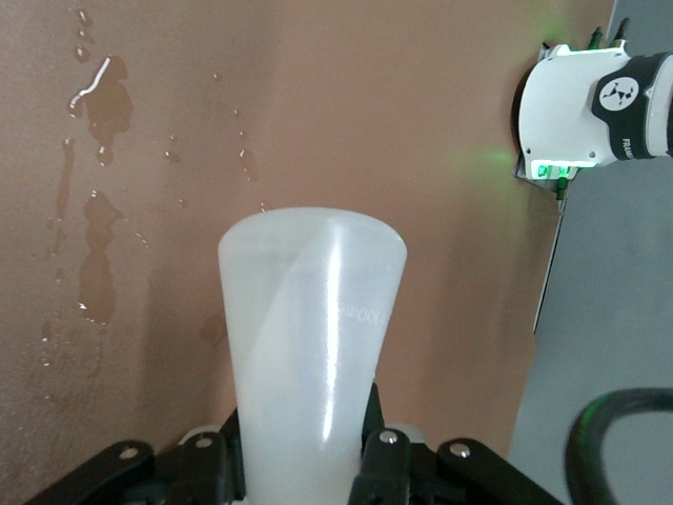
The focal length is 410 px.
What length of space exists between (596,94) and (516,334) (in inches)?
15.52

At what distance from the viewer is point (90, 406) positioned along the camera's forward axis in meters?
0.279

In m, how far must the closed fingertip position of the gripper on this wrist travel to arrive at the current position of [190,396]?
0.203

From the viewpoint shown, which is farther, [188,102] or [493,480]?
[188,102]

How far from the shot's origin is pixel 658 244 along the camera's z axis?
1.043 meters

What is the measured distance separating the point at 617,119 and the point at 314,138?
0.360m

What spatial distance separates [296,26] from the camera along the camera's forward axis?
318 millimetres

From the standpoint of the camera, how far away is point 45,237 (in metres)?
0.244

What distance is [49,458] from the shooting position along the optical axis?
0.886 feet

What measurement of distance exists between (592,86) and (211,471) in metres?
0.568

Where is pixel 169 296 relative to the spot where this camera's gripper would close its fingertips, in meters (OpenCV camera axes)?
(-0.114, -0.029, 0.136)

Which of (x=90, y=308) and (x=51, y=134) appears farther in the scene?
(x=90, y=308)

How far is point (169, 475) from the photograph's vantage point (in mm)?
109

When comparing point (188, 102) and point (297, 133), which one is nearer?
point (188, 102)

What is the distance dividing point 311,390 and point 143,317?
0.221 meters

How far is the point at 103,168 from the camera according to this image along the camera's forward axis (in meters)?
0.255

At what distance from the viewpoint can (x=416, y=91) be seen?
419mm

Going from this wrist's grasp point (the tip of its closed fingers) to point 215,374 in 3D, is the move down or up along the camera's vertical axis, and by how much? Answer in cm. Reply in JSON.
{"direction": "down", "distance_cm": 4.0}

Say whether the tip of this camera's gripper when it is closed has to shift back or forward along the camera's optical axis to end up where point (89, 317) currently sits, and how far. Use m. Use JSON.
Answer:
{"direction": "forward", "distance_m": 0.104}

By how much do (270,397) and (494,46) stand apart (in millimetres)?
515

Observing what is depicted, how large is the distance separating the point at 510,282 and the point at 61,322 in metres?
0.589

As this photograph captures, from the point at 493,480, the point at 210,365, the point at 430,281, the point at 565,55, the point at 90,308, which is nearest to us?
the point at 493,480

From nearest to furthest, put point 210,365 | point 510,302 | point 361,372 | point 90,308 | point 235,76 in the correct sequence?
point 361,372
point 90,308
point 235,76
point 210,365
point 510,302

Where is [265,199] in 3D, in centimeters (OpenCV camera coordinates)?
(-6.0, -4.5, 33.3)

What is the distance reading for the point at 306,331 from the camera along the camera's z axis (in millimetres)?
116

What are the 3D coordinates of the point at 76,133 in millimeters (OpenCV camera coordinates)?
(-158, -73, 242)

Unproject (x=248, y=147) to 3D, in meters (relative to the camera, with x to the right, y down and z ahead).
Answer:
(-0.070, -0.082, 0.314)
